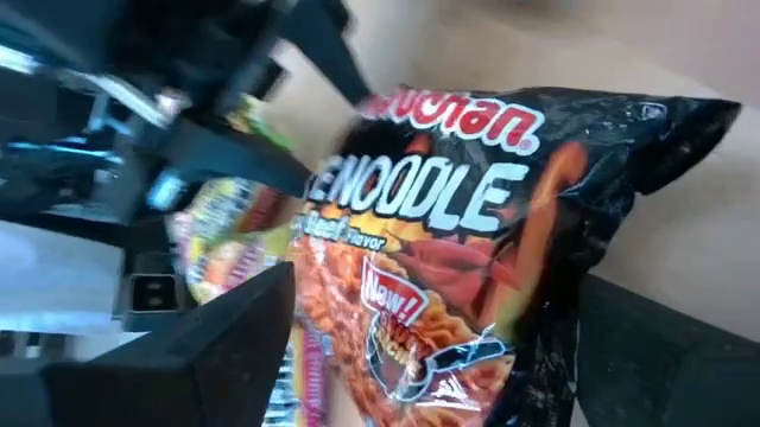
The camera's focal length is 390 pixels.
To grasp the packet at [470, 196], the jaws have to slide right.
